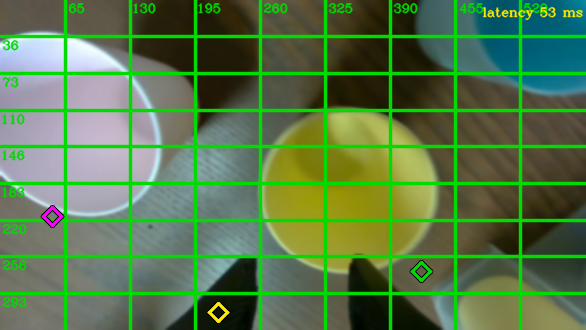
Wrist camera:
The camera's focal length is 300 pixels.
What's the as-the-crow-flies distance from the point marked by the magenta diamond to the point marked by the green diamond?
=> ~29.4 cm
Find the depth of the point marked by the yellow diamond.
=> ~6.6 cm
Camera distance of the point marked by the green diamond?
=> ~23.8 cm
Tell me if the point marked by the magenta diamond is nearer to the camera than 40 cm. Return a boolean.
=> True
